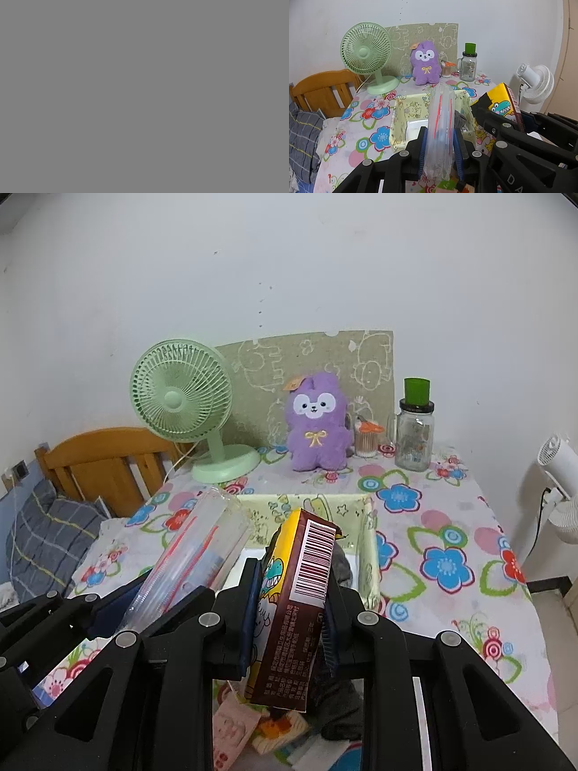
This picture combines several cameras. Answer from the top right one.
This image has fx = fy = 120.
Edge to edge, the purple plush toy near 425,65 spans 13.1 centimetres.
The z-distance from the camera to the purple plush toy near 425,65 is 54.6 centimetres.
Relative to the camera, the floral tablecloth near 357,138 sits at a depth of 30.6 centimetres.
